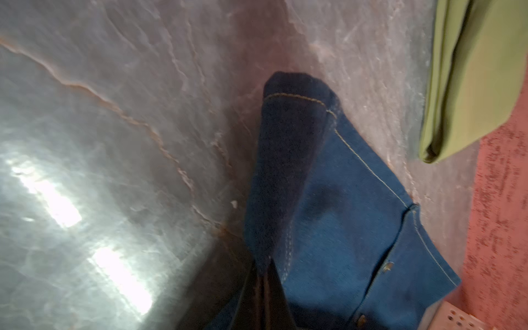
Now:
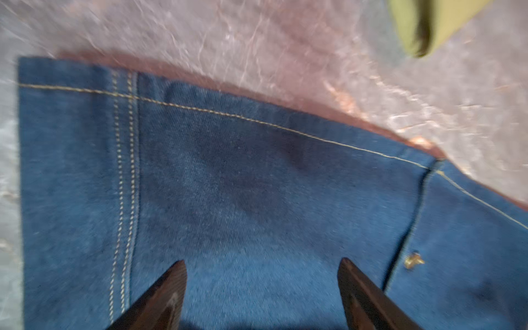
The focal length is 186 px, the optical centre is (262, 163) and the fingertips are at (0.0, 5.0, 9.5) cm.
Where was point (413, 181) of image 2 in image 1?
[400, 214]
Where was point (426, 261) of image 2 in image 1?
[391, 269]
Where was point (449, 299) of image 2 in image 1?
[394, 297]
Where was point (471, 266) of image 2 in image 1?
[405, 277]
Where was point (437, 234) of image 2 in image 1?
[400, 252]
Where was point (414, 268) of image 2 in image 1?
[384, 272]
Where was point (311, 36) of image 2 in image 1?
[392, 127]
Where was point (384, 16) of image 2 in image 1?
[417, 132]
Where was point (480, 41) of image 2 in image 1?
[440, 165]
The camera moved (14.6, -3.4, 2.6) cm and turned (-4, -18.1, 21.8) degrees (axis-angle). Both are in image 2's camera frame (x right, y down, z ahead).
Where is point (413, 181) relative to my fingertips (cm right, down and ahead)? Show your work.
Same point in image 1: (400, 214)
Lens distortion: small
With the camera's turn undone = (400, 214) rotated by (4, 18.1, -21.8) degrees = (534, 128)
Disparity in x = 534 - 413 = 121 px
Pixels from centre = 534 - 262 = 272 px
Depth = (focal length · move right - pixels from centre · move ahead) / disparity = (186 · 14.6 - 272 · 2.6) / 121 = (2715.6 - 707.2) / 121 = 2008.4 / 121 = 16.6 cm
Right of the camera = (x - centre x) · depth / focal length = (413 - 262) · 16.6 / 186 = 13.5 cm
Down from the camera = (y - centre y) · depth / focal length = (181 - 163) · 16.6 / 186 = 1.6 cm
From the fingertips = (right, down, depth) - fingertips = (13.5, 1.6, 16.6) - (0.0, 5.0, 9.5) = (13.5, -3.4, 7.1) cm
Is that point where the fingertips would close? no
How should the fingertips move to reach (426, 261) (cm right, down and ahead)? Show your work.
Same point in image 1: (391, 269)
Lens distortion: small
With the camera's turn undone = (391, 269) rotated by (4, 18.1, -21.8) degrees = (544, 203)
Disparity in x = 544 - 426 = 118 px
Pixels from centre = 544 - 262 = 282 px
Depth = (focal length · move right - pixels from centre · move ahead) / disparity = (186 · 14.6 - 282 · 2.6) / 118 = (2715.6 - 733.2) / 118 = 1982.4 / 118 = 16.8 cm
Right of the camera ≈ 15.0 cm
Down from the camera ≈ 8.4 cm
From the fingertips = (right, down, depth) - fingertips = (15.0, 8.4, 16.8) - (0.0, 5.0, 9.5) = (15.0, 3.4, 7.3) cm
Is that point where the fingertips would close? no
